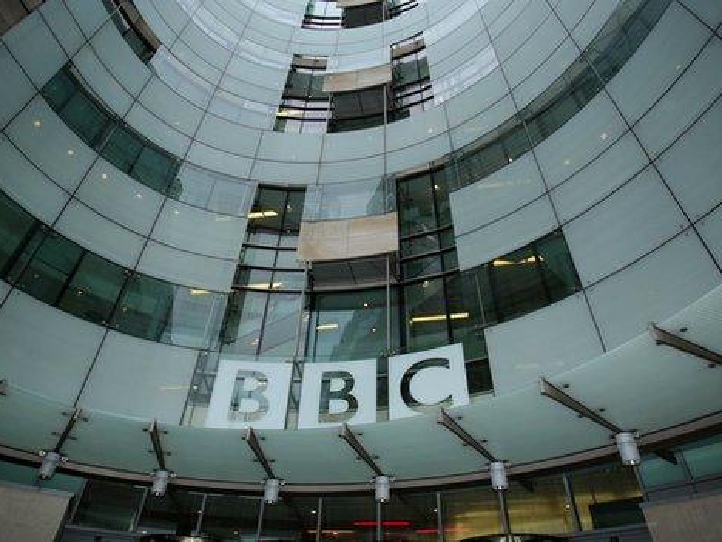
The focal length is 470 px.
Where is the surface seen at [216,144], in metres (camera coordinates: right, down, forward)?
(-5.38, -4.71, 17.52)

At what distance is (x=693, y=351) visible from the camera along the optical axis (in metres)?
6.37

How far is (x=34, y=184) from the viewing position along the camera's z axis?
1201cm

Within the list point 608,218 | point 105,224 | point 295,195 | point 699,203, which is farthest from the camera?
point 295,195

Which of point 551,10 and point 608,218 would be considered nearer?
point 608,218

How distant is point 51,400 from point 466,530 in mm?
8388

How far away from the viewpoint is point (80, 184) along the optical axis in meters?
13.2

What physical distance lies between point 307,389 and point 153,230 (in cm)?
701

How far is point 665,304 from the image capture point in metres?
9.04

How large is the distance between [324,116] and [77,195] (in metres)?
10.9

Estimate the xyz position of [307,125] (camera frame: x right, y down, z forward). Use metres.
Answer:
(-2.28, -6.19, 20.19)

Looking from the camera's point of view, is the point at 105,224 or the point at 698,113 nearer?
the point at 698,113

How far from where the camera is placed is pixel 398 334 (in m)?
13.9

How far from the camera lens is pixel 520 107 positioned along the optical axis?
14955 millimetres

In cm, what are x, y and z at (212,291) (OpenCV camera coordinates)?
(-455, 61, 1438)

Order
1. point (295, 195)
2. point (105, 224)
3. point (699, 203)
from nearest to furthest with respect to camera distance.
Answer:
point (699, 203) → point (105, 224) → point (295, 195)

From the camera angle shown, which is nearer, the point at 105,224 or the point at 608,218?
the point at 608,218

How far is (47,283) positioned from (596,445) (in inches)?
503

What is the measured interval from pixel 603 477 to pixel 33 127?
1549 centimetres

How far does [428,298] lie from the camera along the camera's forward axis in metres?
14.4

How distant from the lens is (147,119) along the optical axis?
15.8m

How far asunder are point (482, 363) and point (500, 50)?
11729 mm

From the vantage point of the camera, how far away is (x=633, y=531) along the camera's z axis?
8338mm
